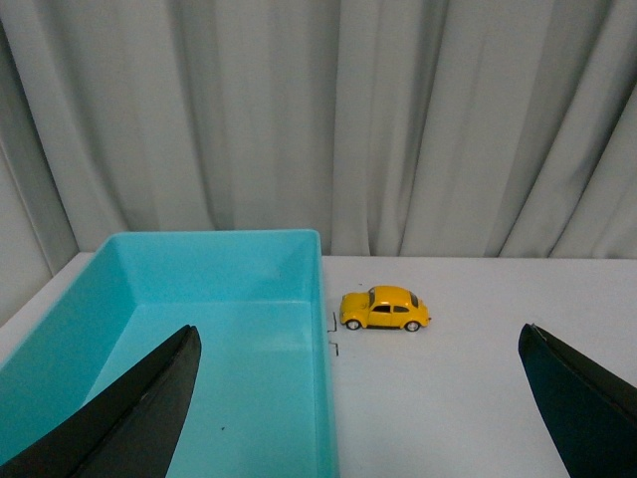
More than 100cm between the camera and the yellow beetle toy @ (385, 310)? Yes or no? no
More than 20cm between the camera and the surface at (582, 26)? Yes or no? yes
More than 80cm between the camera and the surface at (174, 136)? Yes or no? no
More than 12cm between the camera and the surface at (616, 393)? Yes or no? no
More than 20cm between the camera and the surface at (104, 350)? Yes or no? yes
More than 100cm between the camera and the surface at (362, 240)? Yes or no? no
